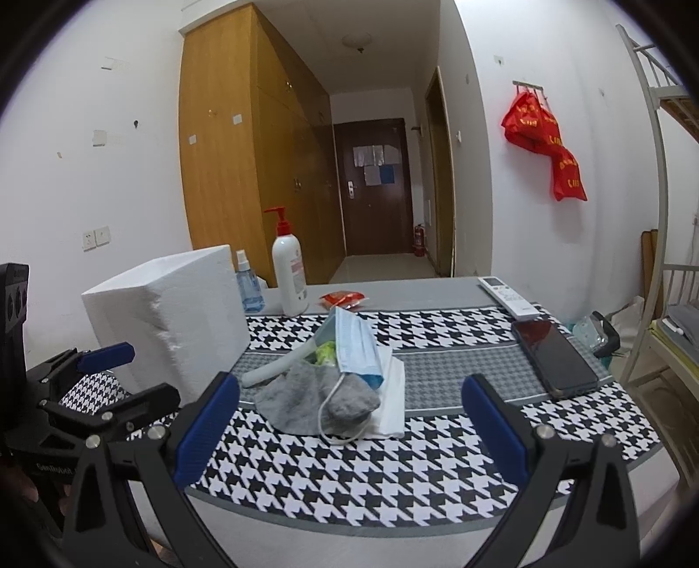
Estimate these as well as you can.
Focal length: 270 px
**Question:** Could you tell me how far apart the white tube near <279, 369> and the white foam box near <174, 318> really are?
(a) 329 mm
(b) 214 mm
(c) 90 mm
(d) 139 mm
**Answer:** (d)

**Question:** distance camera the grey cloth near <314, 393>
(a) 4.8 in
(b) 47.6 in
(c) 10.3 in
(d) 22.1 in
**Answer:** (c)

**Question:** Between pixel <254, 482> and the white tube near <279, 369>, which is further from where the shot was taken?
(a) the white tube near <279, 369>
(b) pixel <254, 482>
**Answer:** (a)

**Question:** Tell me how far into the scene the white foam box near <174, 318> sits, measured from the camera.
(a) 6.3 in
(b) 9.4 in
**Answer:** (b)

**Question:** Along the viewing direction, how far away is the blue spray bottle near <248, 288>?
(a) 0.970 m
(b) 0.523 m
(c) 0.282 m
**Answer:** (b)

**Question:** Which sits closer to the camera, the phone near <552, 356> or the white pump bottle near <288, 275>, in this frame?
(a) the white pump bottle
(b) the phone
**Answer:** (b)

